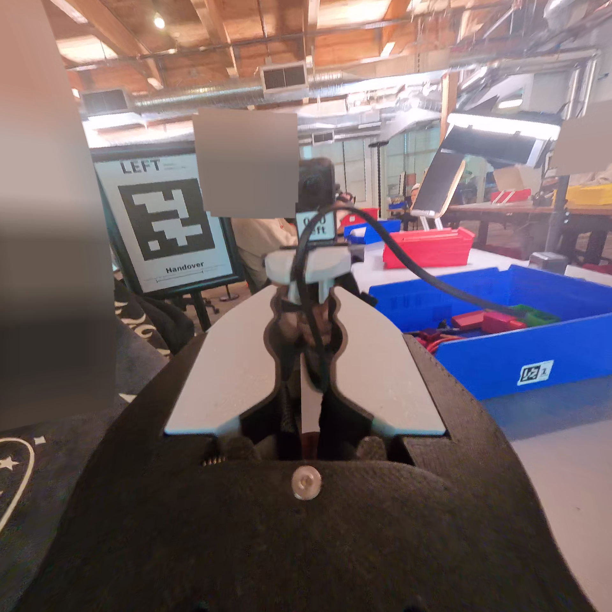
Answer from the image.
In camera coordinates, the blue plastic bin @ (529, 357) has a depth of 0.30 m.
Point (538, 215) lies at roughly 2.08 m from the camera.
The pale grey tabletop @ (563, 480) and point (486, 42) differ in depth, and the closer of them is the pale grey tabletop @ (563, 480).
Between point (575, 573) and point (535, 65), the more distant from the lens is point (535, 65).
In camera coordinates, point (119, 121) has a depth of 4.01 m.
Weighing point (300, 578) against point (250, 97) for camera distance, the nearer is point (300, 578).
